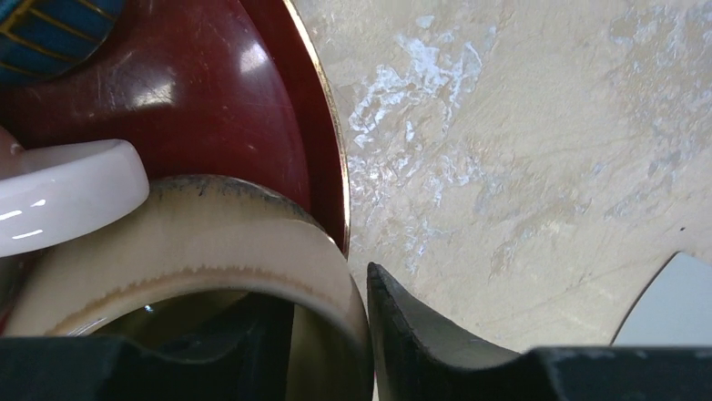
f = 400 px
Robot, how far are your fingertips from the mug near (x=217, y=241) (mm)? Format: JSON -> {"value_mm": 71}
